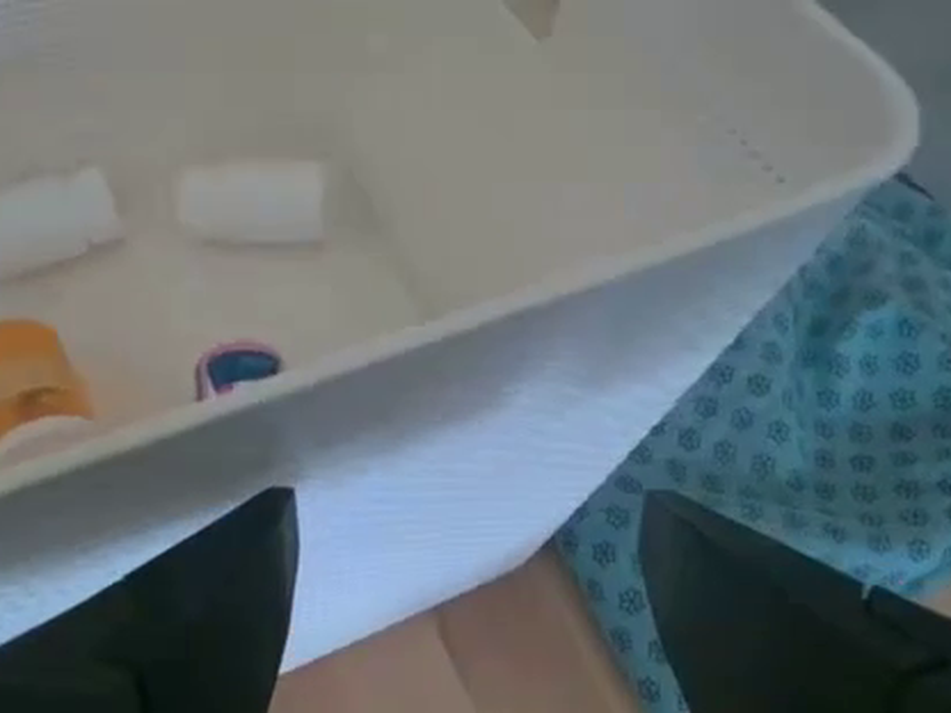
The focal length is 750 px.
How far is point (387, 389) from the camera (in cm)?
10.4
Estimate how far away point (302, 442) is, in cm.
10.8
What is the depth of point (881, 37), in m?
2.10
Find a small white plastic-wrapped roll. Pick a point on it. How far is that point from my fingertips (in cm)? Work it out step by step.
Where the fingertips would meet: pixel (474, 537), depth: about 10.9 cm
Small white plastic-wrapped roll: pixel (250, 202), depth: about 35.1 cm
Ahead = object depth - fingertip depth = 35.1 - 10.9 = 24.2 cm
Right of the fingertips: about -8.2 cm
Down from the fingertips: about -11.7 cm
Distance = sqrt(ahead^2 + right^2 + down^2) = sqrt(24.2^2 + (-8.2)^2 + (-11.7)^2) = 28.1 cm
